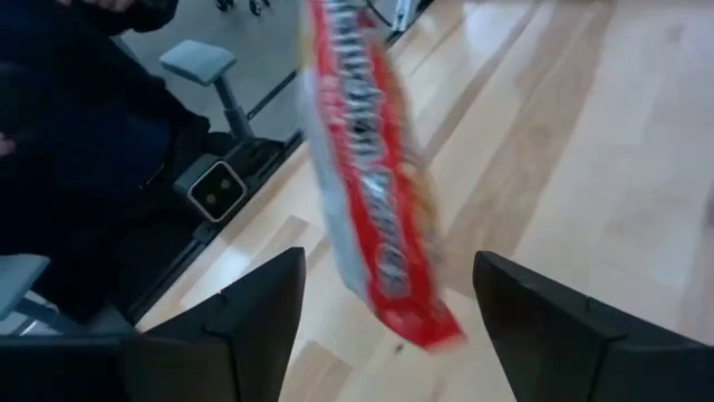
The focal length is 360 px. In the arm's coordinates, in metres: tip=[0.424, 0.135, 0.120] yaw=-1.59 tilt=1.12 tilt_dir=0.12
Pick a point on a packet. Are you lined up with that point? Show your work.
Packet: at (373, 178)
Going straight down, the gripper lands at: (392, 264)
Error right in the image: about 0.001 m
Error up in the image: about 0.016 m
Image right, in the arm's axes = (cos(yaw), sin(yaw)) = (cos(-1.59), sin(-1.59)) = (-0.019, -1.000)
Image up, in the arm's axes = (-sin(yaw), cos(yaw)) = (1.000, -0.019)
Move = error right * image right + error up * image up = 0.001 * (-0.019, -1.000) + 0.016 * (1.000, -0.019) = (0.016, -0.001) m
Goal = tip + move = (0.424, 0.135) + (0.016, -0.001) = (0.440, 0.134) m
Distance to move = sqrt(0.016^2 + (-0.001)^2) = 0.016 m
Lined up (within 0.02 m)? 0.016 < 0.02, so yes
